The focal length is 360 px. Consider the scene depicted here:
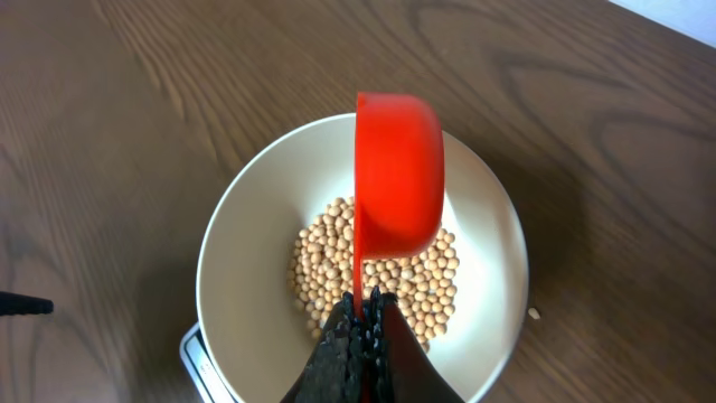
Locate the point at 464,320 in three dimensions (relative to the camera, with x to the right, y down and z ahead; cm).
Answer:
(6.3, 6.9, 20.6)

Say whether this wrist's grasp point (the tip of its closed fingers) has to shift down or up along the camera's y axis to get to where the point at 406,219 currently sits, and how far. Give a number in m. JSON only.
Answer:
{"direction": "up", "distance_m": 0.029}

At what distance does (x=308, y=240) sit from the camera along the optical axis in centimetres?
25.0

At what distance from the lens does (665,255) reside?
23.9 cm

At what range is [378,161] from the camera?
0.100 metres

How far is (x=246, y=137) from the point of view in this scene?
1.156 ft

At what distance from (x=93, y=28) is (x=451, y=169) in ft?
1.730

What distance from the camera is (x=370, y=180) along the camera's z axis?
0.326 feet

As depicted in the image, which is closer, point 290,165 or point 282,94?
point 290,165

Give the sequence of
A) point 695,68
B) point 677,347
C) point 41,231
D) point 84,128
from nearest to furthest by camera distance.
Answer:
point 677,347, point 695,68, point 41,231, point 84,128

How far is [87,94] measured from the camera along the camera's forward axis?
1.412ft

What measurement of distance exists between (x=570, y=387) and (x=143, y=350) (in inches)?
12.56

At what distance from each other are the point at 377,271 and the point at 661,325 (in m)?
0.182

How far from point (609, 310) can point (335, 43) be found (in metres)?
0.326

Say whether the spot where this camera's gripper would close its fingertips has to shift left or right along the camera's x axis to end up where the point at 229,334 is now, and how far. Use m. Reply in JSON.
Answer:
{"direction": "left", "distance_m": 0.066}

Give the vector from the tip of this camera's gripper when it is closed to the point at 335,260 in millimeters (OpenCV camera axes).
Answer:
(-13, 5, 144)

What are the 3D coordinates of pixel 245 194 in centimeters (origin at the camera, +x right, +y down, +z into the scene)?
(-6.5, -0.3, 21.6)

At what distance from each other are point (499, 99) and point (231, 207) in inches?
9.20

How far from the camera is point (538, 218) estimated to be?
265mm

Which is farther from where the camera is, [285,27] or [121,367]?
[285,27]

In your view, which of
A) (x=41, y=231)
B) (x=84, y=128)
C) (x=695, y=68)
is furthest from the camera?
(x=84, y=128)

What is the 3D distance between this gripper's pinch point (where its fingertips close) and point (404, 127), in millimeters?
59

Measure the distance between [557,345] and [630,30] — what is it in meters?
0.264

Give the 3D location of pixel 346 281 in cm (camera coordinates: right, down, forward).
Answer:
(-0.5, 5.3, 23.3)

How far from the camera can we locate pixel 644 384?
0.218 metres

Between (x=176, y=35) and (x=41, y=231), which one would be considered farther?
(x=176, y=35)

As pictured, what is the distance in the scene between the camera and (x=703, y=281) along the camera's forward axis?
0.229m
